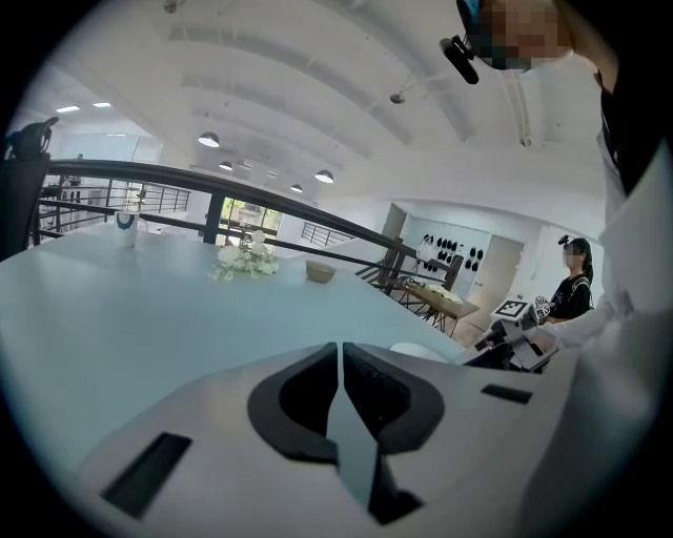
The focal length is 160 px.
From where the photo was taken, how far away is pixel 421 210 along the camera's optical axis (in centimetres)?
418.0

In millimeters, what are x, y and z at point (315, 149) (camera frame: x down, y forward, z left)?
(-3692, 4236, 654)

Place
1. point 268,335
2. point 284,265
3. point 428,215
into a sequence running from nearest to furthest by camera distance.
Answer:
point 268,335
point 284,265
point 428,215

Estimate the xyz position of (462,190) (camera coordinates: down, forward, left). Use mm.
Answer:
(-1439, 2313, -2302)

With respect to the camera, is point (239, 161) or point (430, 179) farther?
point (239, 161)

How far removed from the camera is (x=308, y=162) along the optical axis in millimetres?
4912

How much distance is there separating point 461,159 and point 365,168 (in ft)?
9.132

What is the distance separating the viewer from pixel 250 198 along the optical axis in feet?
2.105

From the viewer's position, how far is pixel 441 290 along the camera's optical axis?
52.58 inches

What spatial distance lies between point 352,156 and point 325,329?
17.285 feet

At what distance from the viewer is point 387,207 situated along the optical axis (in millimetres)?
4161

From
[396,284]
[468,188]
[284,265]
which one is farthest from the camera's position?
[468,188]

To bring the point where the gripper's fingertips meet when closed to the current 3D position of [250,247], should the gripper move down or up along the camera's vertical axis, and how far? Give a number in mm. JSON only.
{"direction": "up", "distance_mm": 114}

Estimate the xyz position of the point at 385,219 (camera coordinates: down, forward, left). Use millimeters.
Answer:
(-1375, 4199, -1337)

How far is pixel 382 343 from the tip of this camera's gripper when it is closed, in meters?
0.227

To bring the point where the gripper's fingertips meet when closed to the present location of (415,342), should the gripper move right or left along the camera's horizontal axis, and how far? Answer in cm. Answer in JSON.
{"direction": "right", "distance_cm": 18.0}

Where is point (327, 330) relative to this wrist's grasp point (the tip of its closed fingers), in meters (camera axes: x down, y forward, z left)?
(0.064, 0.178, 0.026)

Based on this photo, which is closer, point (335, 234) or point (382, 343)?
point (382, 343)

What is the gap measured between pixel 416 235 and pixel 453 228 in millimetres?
1172

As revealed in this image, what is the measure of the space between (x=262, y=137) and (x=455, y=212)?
5.920 meters

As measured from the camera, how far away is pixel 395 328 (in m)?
0.380

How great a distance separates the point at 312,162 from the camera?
4891 mm

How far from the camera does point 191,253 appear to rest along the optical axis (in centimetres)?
37.7

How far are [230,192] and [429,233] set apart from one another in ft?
17.090

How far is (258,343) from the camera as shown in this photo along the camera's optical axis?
0.651 feet

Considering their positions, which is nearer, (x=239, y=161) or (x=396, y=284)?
(x=396, y=284)

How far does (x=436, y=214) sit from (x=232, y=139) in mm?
6780
